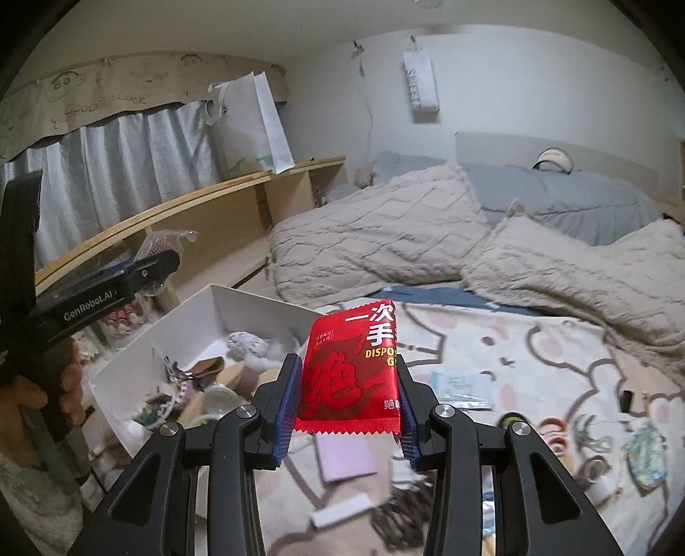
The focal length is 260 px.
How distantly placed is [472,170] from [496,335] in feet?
2.036

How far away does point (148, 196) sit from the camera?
0.678 metres

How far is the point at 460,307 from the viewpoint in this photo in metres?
0.494

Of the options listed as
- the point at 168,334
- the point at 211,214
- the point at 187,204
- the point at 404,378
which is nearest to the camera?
the point at 404,378

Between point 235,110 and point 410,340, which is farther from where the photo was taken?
point 235,110

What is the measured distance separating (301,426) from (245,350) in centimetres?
35.6

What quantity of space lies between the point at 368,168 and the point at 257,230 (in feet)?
1.805

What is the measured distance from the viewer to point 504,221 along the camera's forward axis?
682mm

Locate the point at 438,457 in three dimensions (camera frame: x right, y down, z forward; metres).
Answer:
(0.026, 0.046, 0.061)

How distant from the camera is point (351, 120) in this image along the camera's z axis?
109.7 cm

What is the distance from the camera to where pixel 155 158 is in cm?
65.8

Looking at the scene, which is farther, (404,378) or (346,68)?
(346,68)

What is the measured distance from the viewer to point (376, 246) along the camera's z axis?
0.641 m

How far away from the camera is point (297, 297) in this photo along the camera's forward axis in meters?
0.581

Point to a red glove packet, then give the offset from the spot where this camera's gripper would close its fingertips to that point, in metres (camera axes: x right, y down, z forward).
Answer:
[353,368], offset (0.002, -0.007, -0.027)

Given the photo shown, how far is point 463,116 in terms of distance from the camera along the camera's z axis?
87.2 centimetres

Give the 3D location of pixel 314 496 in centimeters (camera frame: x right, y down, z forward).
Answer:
(-3.5, 23.4, 23.9)

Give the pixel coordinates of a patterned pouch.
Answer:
(646, 453)

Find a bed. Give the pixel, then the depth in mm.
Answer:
[535,363], 342 mm

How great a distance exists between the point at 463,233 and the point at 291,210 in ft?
2.395
